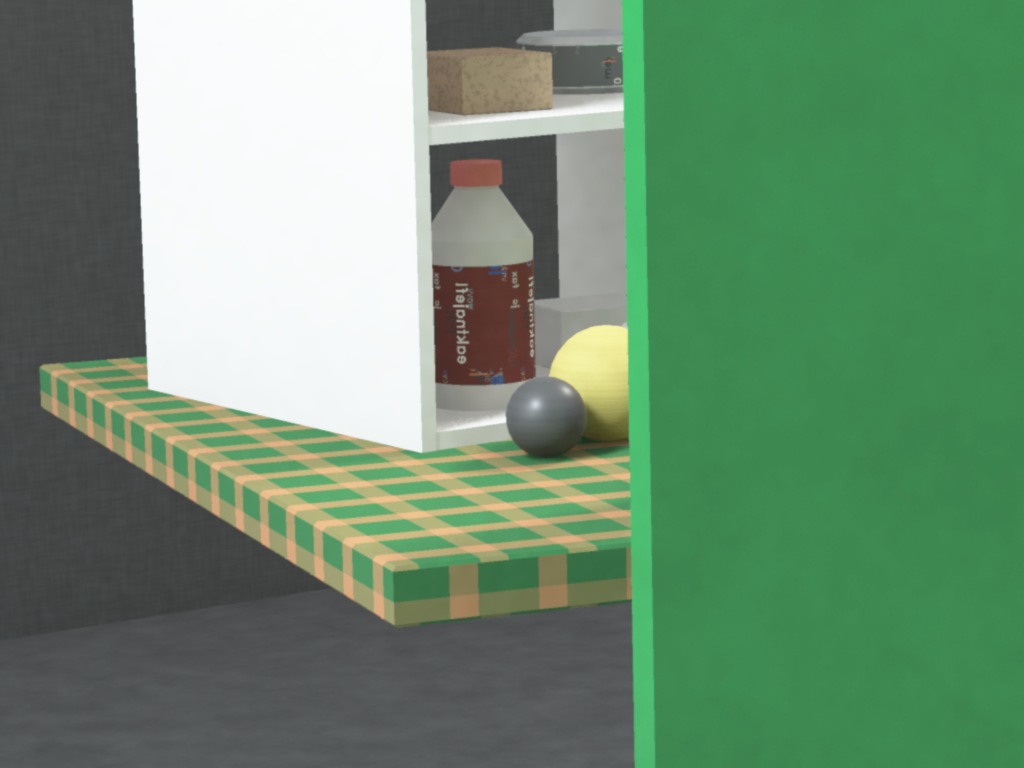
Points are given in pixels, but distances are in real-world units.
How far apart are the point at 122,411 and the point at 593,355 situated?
1.088 ft

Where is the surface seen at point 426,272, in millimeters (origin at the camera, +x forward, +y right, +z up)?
(1925, -48, 62)

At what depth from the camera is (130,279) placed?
456.8 centimetres

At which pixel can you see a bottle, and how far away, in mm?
[481, 293], 1999 mm

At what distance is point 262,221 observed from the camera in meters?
2.05

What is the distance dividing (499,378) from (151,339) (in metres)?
0.27

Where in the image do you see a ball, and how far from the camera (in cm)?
[546, 417], 189.0 cm

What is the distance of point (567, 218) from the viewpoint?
2.35 meters

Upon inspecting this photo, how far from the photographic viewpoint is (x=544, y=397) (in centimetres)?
189.2

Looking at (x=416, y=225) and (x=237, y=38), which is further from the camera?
(x=237, y=38)

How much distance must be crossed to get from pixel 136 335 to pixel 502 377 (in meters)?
2.62

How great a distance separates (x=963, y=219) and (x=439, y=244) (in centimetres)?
69.0

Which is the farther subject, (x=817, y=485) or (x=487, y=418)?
(x=487, y=418)

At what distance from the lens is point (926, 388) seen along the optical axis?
1354 millimetres

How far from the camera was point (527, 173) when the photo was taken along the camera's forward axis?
4.89 meters

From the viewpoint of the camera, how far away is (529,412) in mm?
1892

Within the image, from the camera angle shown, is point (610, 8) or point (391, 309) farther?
point (610, 8)

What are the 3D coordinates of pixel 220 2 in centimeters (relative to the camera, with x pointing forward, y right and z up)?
(205.8, -17.3, 22.7)

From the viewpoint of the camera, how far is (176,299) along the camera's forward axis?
7.019 ft
